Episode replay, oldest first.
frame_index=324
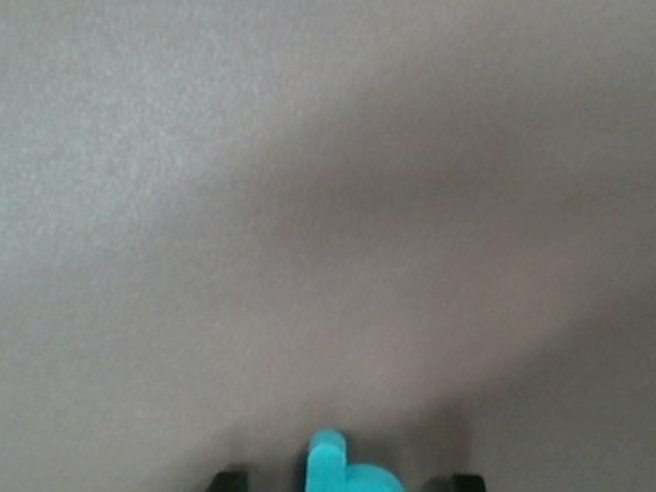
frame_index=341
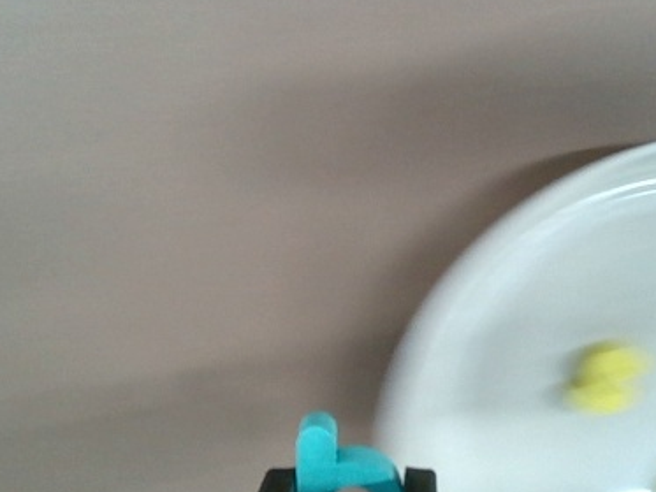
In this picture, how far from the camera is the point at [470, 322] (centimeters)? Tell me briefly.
Looks like 21.3 centimeters.
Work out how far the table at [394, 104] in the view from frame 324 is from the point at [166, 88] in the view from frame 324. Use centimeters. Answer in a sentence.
It comes to 4.8 centimeters.
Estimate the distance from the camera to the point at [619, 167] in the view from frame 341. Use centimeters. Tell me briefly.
18.9 centimeters.
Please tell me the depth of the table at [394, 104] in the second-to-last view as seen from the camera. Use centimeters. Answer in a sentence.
I'd estimate 14.6 centimeters.
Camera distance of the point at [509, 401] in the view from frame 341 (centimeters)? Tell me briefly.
22.5 centimeters or so.
